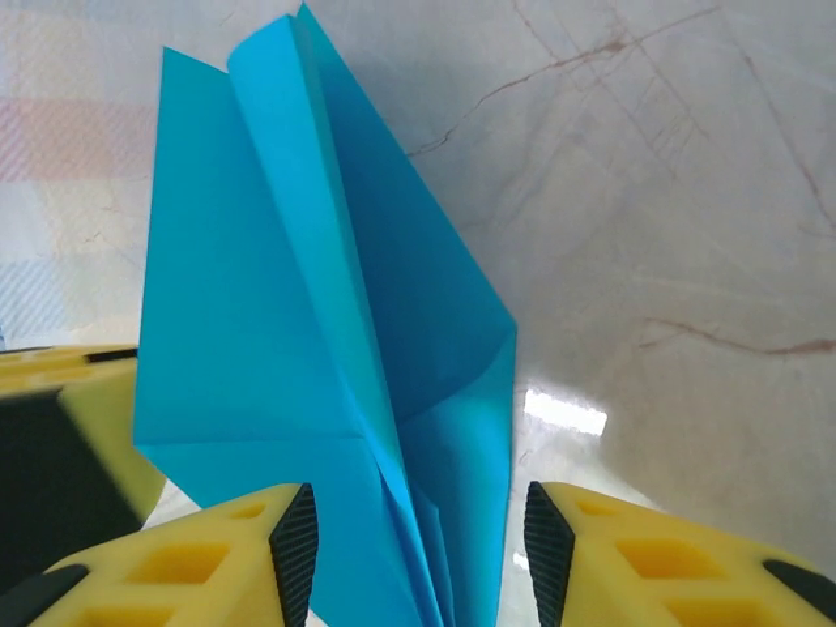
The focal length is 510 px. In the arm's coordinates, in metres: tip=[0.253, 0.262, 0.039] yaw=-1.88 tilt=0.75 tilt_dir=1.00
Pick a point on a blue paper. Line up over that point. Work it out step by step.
Blue paper: pixel (311, 346)
Going straight down, the gripper lands at: (502, 449)
Offset right in the image ≈ -0.041 m
Offset up in the image ≈ 0.019 m
Image right, in the arm's axes = (cos(yaw), sin(yaw)) = (cos(-1.88), sin(-1.88)) = (-0.304, -0.953)
Image up, in the arm's axes = (-sin(yaw), cos(yaw)) = (0.953, -0.304)
Move = offset right · image right + offset up · image up = -0.041 · (-0.304, -0.953) + 0.019 · (0.953, -0.304) = (0.031, 0.033) m
New position = tip + move = (0.253, 0.262) + (0.031, 0.033) = (0.284, 0.295) m
Distance to move = √(0.031² + 0.033²) = 0.045 m
Lined up before the move (within 0.02 m)? 0.045 ≥ 0.02, so no
